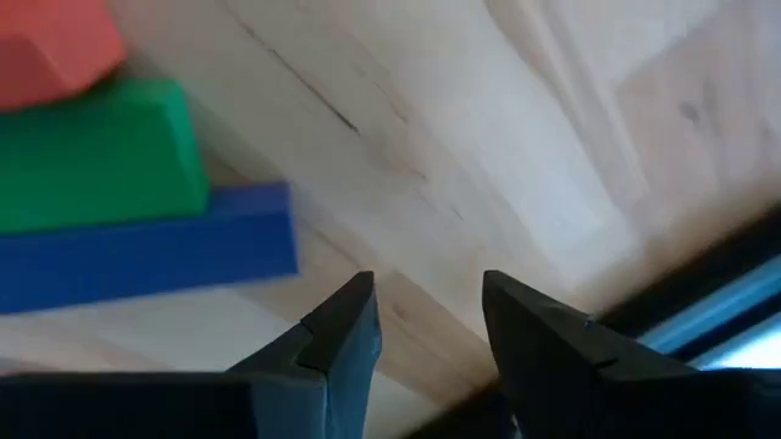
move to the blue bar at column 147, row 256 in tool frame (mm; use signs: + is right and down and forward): (-71, -14, -10)
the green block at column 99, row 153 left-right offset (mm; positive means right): -71
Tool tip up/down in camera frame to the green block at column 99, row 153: up
